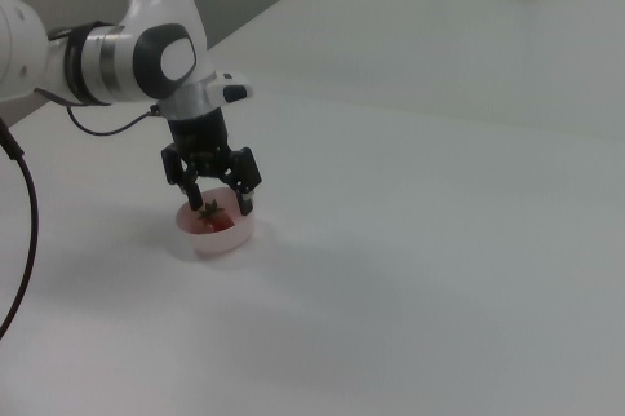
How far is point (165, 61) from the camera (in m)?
0.959
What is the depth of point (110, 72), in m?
0.944
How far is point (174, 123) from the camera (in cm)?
109.0
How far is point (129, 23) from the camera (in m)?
0.966
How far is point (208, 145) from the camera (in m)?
1.097
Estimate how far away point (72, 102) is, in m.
0.998
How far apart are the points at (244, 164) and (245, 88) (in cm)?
10.8
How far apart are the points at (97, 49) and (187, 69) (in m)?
0.109
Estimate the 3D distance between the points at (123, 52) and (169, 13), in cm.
9.1
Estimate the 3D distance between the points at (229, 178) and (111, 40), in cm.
26.8
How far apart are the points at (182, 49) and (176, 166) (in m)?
0.244
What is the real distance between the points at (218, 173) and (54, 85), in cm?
25.5
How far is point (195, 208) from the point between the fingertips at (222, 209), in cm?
4.4
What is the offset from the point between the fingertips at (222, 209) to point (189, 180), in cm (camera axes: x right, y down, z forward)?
-4.3, -4.6, -2.8
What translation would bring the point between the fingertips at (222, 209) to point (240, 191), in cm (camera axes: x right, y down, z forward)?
3.8, -3.0, -5.1
